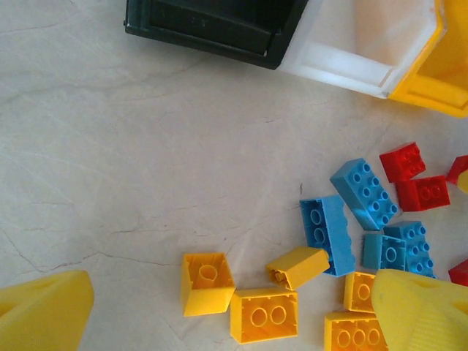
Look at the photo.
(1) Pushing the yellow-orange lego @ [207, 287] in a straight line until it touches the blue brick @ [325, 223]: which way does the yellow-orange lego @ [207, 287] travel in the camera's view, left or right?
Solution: right
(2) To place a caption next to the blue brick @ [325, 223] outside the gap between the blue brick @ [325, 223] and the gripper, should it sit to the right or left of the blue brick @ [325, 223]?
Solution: right
